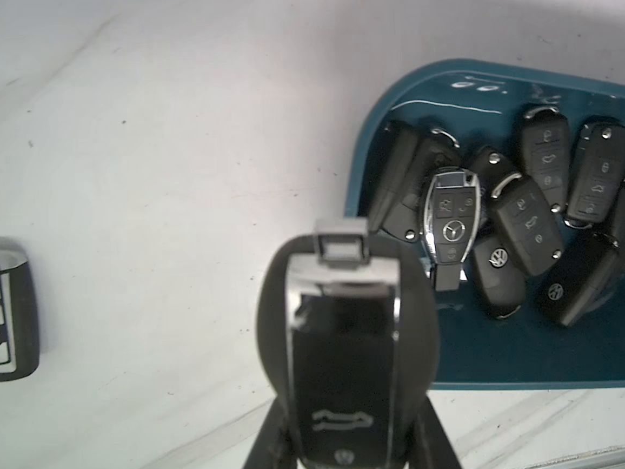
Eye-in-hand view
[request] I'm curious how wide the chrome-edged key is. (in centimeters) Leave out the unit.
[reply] 3.4
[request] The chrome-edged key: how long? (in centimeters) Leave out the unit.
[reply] 7.3
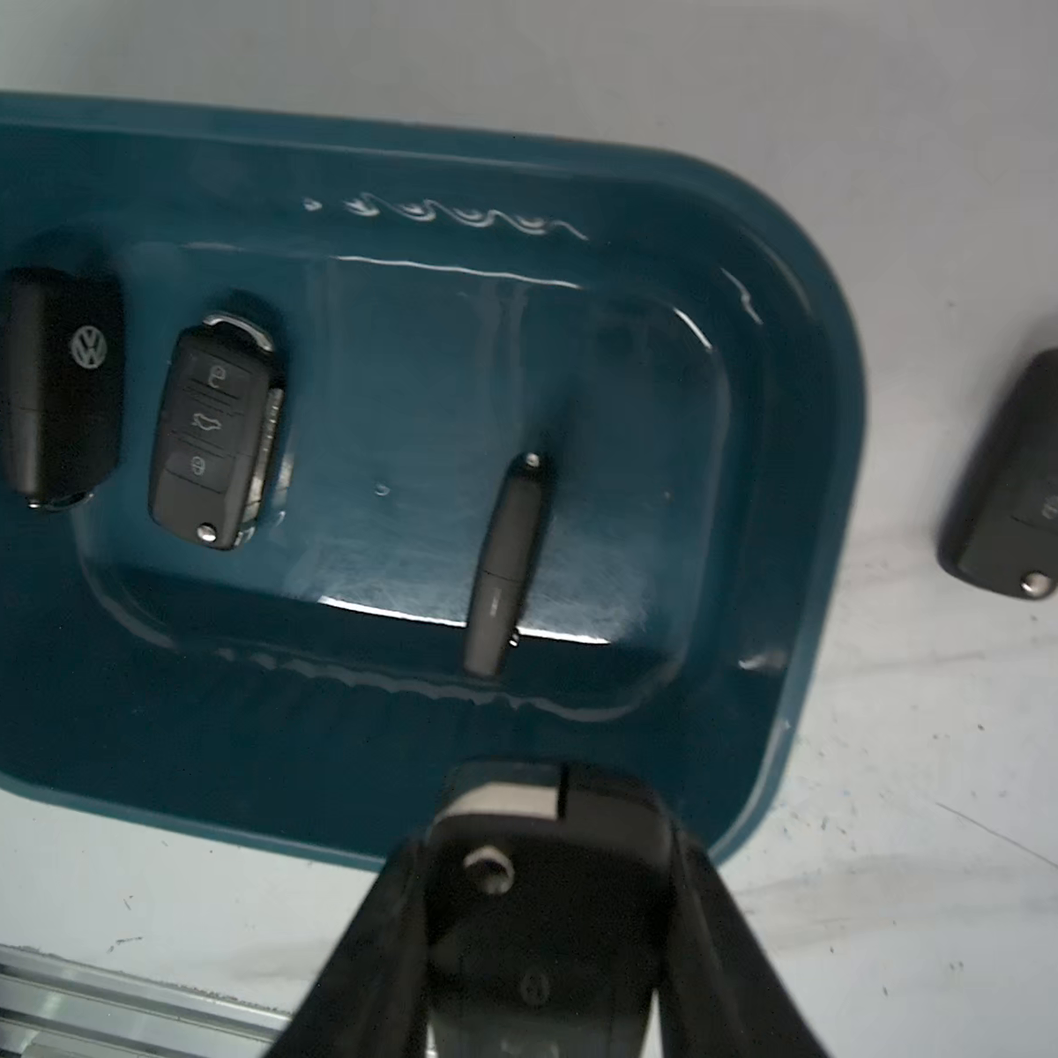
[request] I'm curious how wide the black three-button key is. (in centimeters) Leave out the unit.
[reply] 3.4
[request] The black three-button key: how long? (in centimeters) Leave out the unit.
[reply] 6.1
